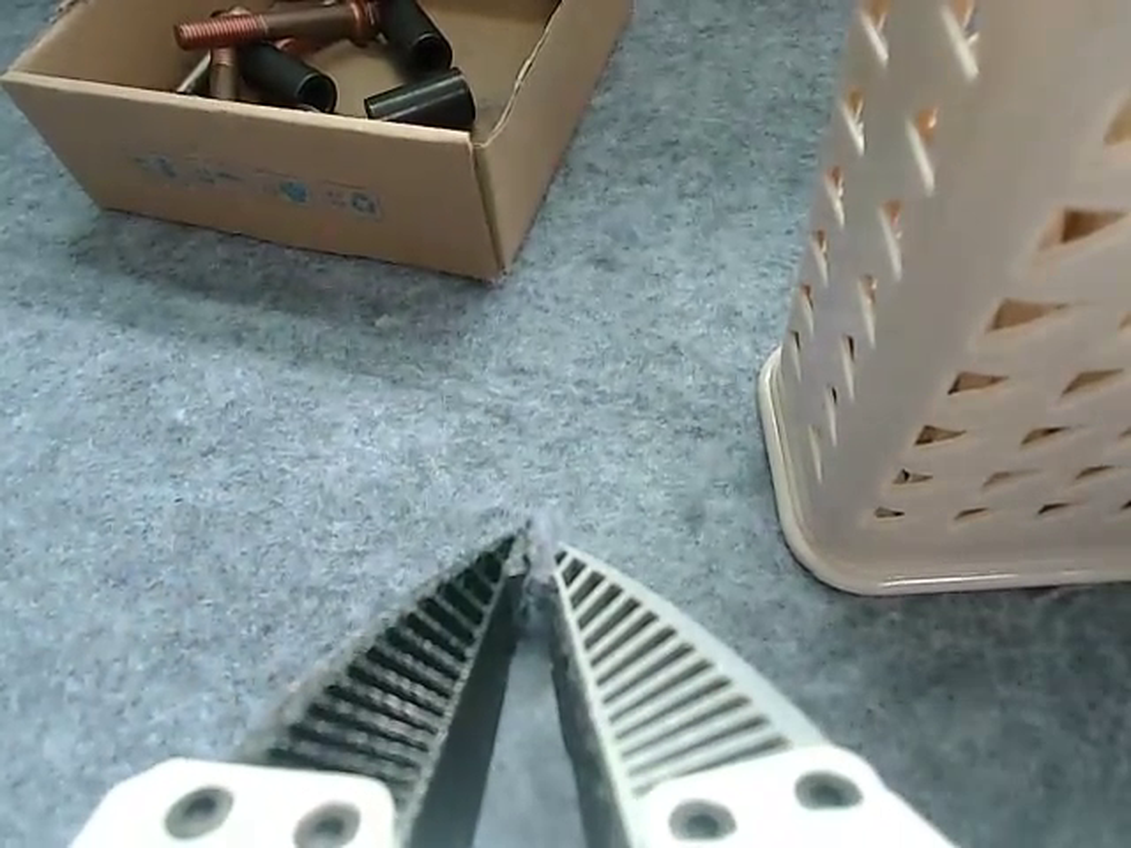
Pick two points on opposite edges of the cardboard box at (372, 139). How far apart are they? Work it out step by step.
Physical span: about 16.3 cm
Opposite edges: (45, 139), (569, 139)
Span in the image = 569 - 45 = 524 px
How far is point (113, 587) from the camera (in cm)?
19.7
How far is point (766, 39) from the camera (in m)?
0.295
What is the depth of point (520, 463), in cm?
20.7
